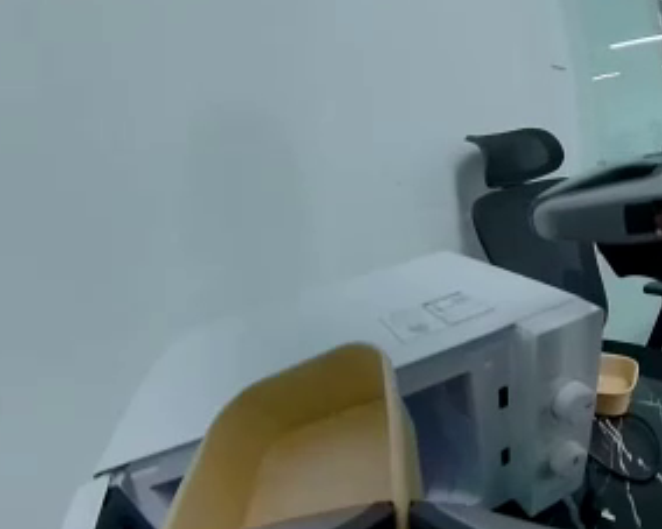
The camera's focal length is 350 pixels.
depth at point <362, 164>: 89 cm
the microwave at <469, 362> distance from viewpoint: 25 cm
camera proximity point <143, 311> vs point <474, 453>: point <474, 453>
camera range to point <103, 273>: 72 cm
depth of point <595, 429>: 36 cm
